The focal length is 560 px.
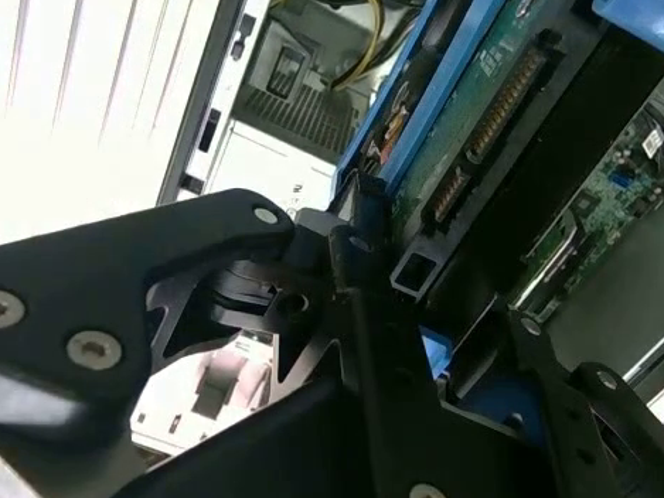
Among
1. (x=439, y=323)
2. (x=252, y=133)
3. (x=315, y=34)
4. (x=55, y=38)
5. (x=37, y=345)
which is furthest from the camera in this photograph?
(x=55, y=38)

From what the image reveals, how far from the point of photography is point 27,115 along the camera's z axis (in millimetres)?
511

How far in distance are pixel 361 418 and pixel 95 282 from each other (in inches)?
1.60

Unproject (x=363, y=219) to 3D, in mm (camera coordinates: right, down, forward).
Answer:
(7, -7, 131)

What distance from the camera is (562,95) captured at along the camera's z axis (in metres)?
0.098

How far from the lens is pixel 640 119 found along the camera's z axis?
0.363 m

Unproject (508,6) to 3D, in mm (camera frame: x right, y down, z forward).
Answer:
(38, -52, 119)

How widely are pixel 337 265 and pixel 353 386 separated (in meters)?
0.032

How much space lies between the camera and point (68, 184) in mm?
544

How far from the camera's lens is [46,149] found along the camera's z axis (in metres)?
0.527

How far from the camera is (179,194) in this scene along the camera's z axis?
339mm

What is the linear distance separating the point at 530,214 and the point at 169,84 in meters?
0.432

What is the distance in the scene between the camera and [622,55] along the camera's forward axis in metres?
0.094

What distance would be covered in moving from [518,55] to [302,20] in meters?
0.362

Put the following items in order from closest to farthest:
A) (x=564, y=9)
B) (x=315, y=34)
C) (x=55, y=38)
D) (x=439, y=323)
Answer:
(x=564, y=9) → (x=439, y=323) → (x=315, y=34) → (x=55, y=38)

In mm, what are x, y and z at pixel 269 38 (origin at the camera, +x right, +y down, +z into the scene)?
(-47, -160, 437)

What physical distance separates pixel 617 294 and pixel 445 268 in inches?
15.34

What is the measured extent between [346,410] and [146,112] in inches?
18.52

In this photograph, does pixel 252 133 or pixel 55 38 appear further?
pixel 55 38

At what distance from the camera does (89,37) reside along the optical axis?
1.543ft

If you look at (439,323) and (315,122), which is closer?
(439,323)

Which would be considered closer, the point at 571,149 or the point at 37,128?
the point at 571,149

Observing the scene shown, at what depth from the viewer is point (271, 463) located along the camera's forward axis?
6.8cm
